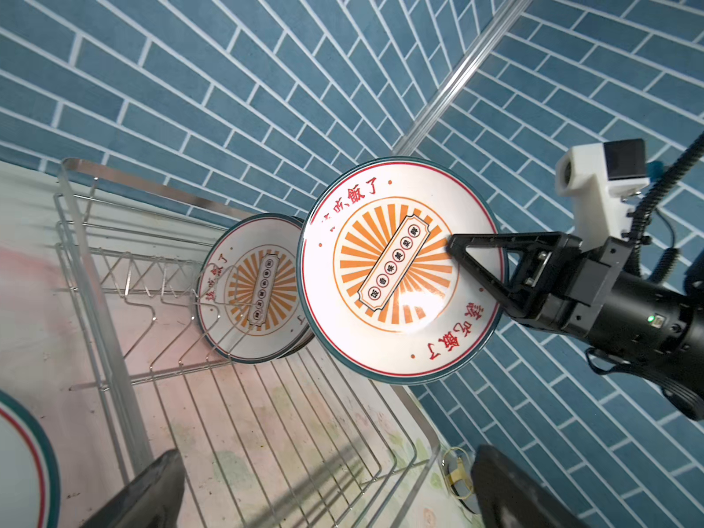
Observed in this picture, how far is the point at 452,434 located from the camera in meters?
0.69

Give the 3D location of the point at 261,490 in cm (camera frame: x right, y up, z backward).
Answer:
(-9.2, -21.5, -27.7)

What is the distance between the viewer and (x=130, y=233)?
0.41 meters

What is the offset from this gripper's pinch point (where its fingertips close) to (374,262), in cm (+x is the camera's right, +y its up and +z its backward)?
(2.6, 5.8, -16.6)

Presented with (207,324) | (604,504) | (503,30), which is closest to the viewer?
(207,324)

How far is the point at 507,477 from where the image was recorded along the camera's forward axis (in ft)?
0.25

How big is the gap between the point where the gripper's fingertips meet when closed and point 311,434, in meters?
0.33

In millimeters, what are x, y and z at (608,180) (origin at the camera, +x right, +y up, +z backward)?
(177, 53, -229)

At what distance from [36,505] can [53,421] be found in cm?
6.9

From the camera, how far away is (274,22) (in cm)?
46.9

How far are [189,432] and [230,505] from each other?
0.245 ft

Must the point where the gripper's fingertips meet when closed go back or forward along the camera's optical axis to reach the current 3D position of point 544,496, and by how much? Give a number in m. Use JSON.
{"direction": "back", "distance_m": 0.020}

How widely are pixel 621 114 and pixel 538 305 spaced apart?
63.0cm

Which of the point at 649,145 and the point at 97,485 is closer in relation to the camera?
the point at 97,485

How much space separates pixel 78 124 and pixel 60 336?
298 millimetres

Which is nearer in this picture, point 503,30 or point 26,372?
point 26,372

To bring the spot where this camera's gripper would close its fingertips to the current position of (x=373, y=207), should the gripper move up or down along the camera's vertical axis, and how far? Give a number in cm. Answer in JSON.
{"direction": "up", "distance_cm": 10.0}

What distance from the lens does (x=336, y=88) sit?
60.7 centimetres

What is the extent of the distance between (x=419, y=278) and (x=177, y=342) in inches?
11.28

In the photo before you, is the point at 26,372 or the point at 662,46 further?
the point at 662,46

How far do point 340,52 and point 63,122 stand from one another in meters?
0.44

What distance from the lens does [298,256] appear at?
0.23 m

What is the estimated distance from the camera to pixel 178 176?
0.52 metres

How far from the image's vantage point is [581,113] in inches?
25.87

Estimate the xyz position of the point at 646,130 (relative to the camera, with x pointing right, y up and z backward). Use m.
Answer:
(0.526, 0.222, -0.606)

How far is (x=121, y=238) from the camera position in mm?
389

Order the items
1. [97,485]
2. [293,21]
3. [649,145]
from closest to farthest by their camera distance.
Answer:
[97,485] < [293,21] < [649,145]
